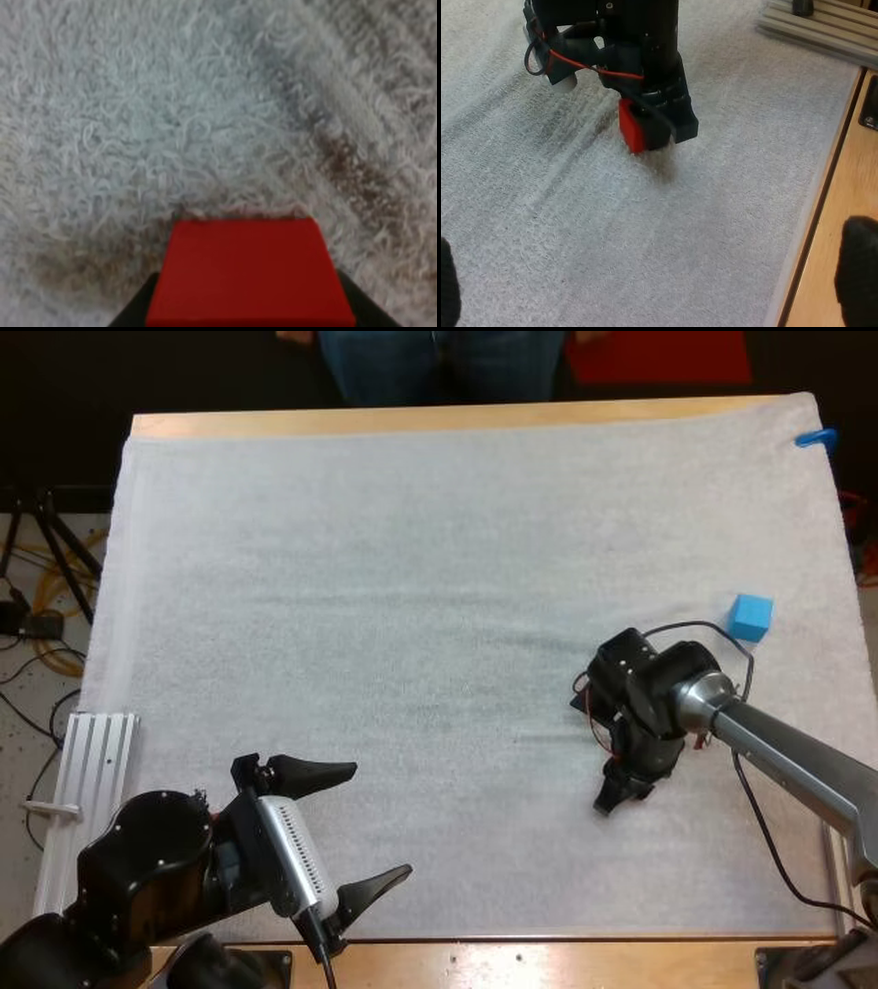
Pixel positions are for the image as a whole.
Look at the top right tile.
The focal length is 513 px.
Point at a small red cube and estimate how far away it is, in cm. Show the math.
Pixel: (637, 129)
Opposite edges: (620, 99), (640, 153)
Span in pixels = sqrt((640 - 620)^2 + (153 - 99)^2) = 58 px
Real span ≈ 5.7 cm
Distance = focal length * real span / span in pixels = 513 * 5.7 / 58 = 50.4 cm
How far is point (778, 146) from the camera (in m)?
0.51
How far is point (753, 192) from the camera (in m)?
0.48
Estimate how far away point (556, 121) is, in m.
0.55
